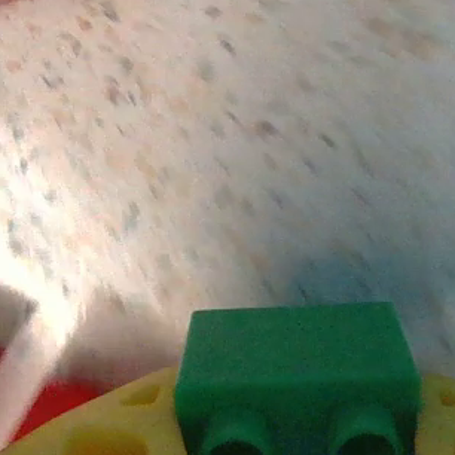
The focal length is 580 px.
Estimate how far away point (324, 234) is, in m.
0.105
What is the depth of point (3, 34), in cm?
9.2
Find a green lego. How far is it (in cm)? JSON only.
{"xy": [299, 397], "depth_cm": 7.6}
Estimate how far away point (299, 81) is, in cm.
9.6
